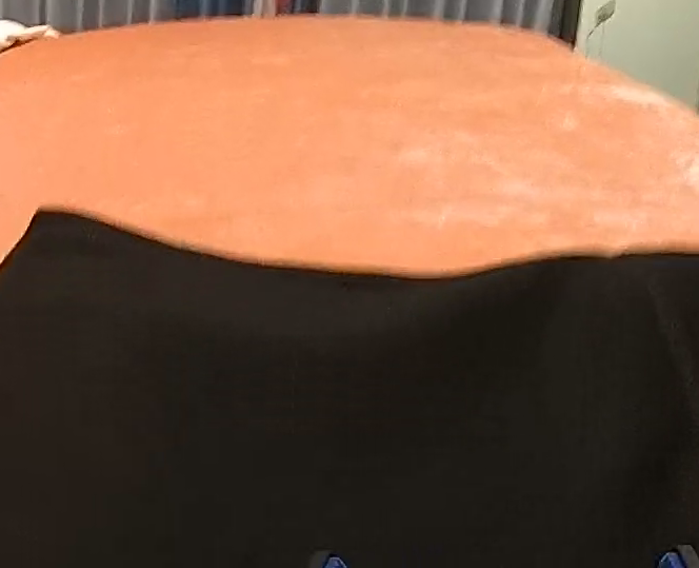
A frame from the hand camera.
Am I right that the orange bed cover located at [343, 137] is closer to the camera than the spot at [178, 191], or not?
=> nope
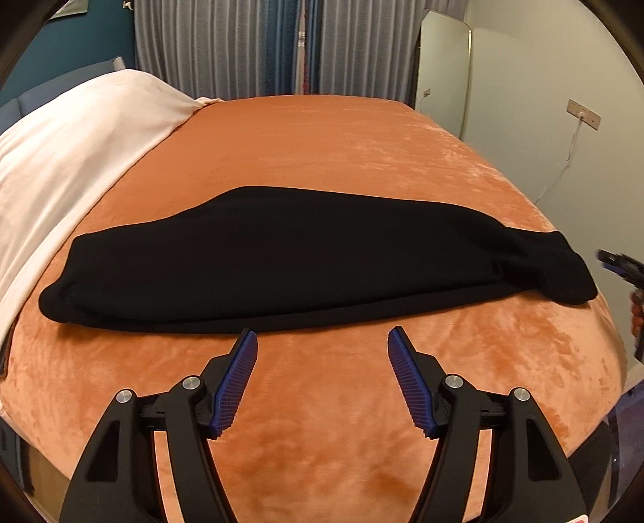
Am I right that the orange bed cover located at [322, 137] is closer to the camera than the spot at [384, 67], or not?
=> yep
